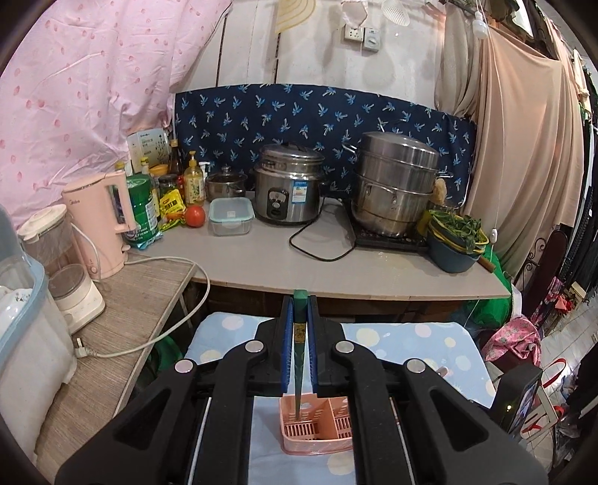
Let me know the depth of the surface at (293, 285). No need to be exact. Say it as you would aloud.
Fifty-five centimetres
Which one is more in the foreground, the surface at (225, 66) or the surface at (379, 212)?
The surface at (379, 212)
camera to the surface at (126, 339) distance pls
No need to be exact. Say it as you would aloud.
Thirty centimetres
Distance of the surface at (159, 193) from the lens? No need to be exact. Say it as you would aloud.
Seventy-four centimetres
